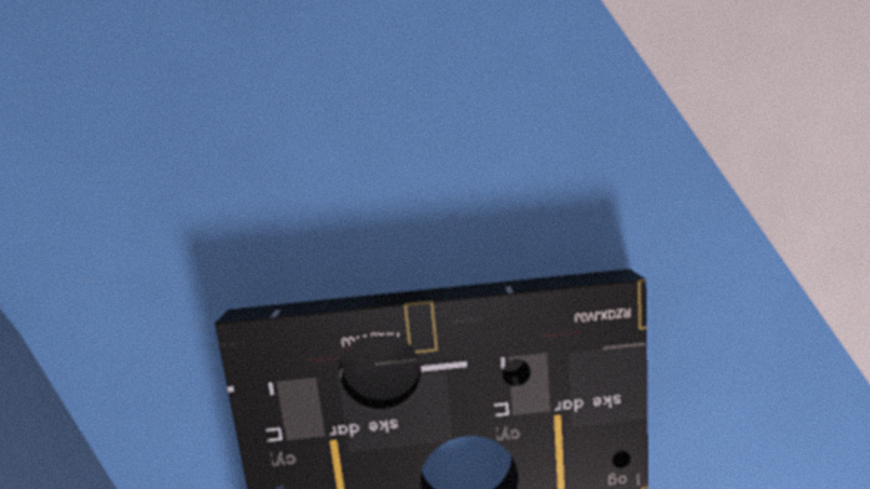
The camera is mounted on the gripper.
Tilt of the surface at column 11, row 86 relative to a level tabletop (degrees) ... 0°
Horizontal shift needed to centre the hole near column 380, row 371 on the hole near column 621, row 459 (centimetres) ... 8 centimetres
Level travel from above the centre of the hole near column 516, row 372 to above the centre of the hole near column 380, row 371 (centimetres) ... 4 centimetres
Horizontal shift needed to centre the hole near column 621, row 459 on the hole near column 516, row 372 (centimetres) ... 5 centimetres
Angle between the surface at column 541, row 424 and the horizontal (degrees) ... 0°
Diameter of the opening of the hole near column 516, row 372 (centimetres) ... 1 centimetre
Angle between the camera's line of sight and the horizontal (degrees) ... 80°
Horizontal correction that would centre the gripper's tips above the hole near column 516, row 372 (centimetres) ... 3 centimetres
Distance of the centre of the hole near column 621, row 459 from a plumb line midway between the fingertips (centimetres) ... 6 centimetres
